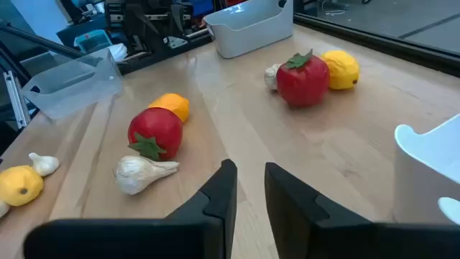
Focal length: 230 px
(1) How wide is the red tomato near 157,124 from the gripper's point of view? I need it in inches. No need to be exact.
Solution: roughly 3 inches
(2) The garlic bulb near 139,171 — depth? I need it in inches. No need to be exact.
Solution: roughly 10 inches
(3) Work out how far the red tomato near 157,124 is from the camera's viewpoint. I need it in inches. No need to be exact.
Solution: roughly 11 inches
